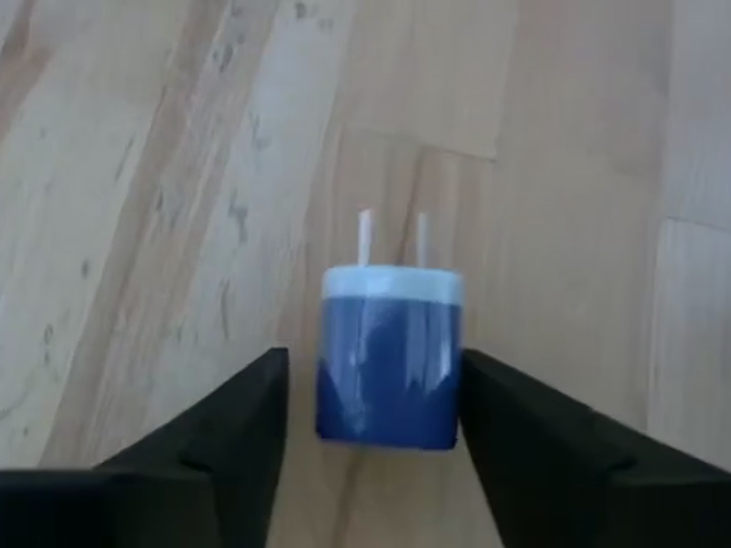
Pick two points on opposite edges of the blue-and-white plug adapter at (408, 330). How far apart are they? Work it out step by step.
True span ~ 2.7 cm
Opposite edges: (322, 325), (460, 334)
Span in pixels = sqrt((460 - 322)**2 + (334 - 325)**2) = 138 px
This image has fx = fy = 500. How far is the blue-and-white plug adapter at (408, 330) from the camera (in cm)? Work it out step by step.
Distance from the camera = focal length * true span / span in pixels = 500 * 2.7 / 138 = 9.8 cm
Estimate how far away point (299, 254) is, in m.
0.125
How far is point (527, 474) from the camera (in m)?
0.076
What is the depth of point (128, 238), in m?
0.124
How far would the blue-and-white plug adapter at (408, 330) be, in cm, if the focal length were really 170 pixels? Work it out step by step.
Distance from the camera = focal length * true span / span in pixels = 170 * 2.7 / 138 = 3.3 cm
